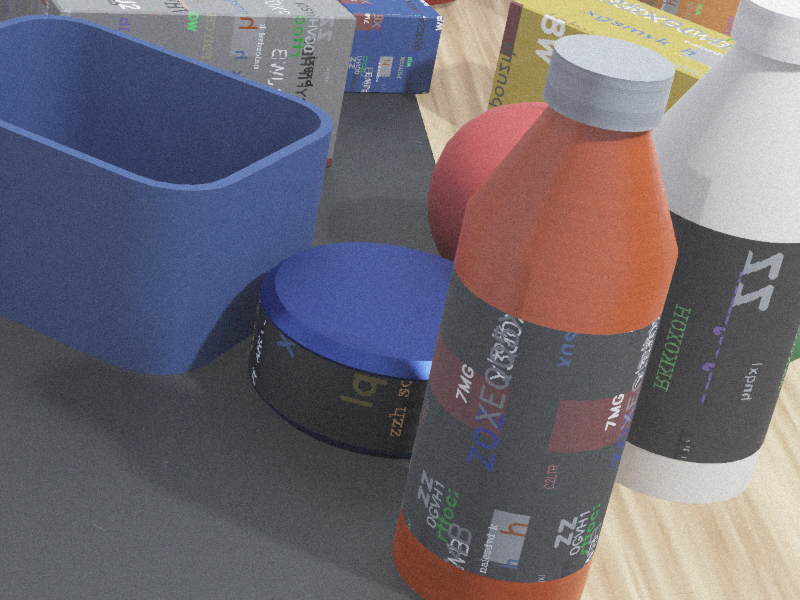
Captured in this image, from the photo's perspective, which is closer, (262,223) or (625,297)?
(625,297)

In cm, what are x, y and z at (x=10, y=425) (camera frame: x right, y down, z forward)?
(-11.4, 3.7, 51.4)

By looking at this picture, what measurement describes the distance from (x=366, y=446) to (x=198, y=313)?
0.229ft

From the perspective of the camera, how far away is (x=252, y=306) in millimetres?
580

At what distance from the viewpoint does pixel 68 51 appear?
641 mm

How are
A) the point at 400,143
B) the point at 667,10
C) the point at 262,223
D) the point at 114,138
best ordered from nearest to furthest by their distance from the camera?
the point at 262,223 → the point at 114,138 → the point at 400,143 → the point at 667,10

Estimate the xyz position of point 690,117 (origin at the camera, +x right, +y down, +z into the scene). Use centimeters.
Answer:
(8.4, -5.3, 50.6)

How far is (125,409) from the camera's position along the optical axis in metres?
0.533

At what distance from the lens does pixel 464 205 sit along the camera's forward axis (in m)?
0.607

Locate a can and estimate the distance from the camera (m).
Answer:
(350, 343), 0.522 m

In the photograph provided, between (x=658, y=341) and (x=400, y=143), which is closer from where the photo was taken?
(x=658, y=341)

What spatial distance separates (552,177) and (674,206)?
94 millimetres

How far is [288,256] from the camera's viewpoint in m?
0.592

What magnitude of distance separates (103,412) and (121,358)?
0.091 ft

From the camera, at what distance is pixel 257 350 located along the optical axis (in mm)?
546

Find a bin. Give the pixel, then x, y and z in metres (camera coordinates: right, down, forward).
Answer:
(131, 233), at (-0.082, -0.020, 0.533)

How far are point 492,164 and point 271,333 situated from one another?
114 millimetres

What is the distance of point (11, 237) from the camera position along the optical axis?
55.6cm

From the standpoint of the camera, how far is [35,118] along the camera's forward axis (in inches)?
25.59
